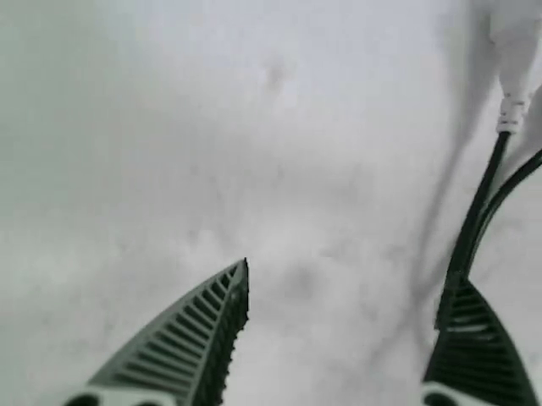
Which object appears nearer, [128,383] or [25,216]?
[128,383]

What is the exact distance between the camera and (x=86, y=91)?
0.492ft

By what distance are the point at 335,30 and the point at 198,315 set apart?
12.5 centimetres

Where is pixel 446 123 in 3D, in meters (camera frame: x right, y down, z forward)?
(0.074, -0.035, 0.162)

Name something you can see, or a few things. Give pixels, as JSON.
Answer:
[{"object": "black cable", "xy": [474, 229]}]

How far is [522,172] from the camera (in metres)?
0.158

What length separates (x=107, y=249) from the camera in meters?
0.151

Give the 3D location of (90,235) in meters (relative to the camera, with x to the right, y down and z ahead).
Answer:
(-0.071, 0.012, 0.150)

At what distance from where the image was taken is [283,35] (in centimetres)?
15.6

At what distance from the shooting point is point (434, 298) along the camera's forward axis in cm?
16.1

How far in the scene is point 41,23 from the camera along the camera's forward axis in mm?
149

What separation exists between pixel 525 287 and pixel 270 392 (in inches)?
4.60

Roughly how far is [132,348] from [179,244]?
69 mm

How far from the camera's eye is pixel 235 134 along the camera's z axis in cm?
15.4

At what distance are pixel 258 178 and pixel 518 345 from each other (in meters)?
0.132

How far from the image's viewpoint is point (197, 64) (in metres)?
0.153

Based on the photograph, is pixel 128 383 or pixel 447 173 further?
pixel 447 173
